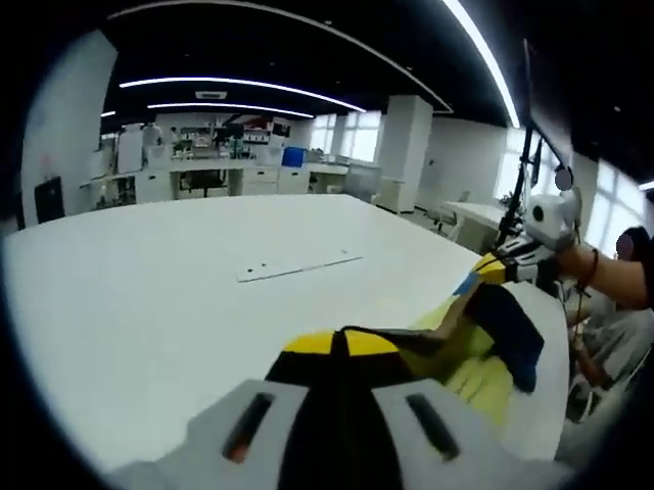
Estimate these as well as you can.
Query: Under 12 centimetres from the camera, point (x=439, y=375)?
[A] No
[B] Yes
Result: [A] No
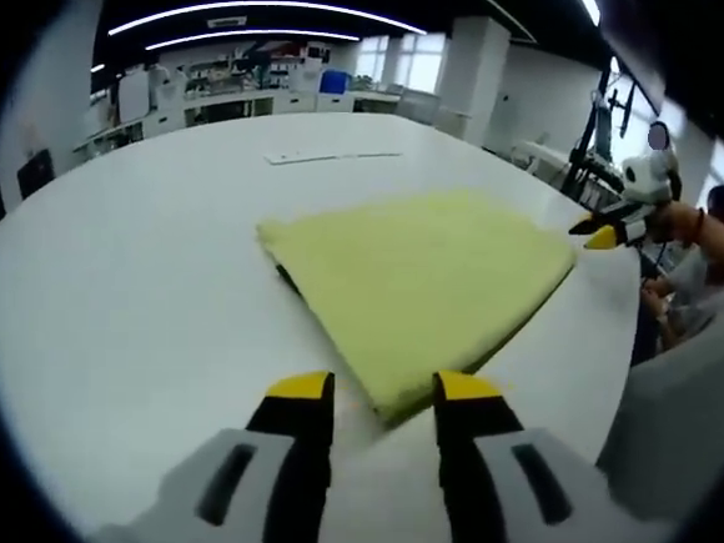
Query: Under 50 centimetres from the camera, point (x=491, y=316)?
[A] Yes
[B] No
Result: [A] Yes
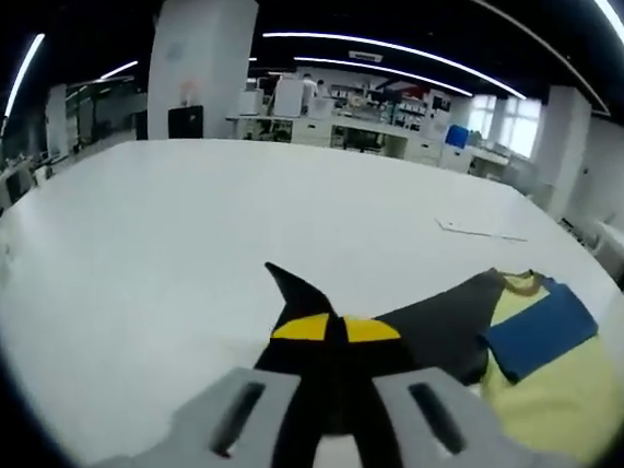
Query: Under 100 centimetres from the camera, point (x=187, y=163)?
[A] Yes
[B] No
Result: [A] Yes
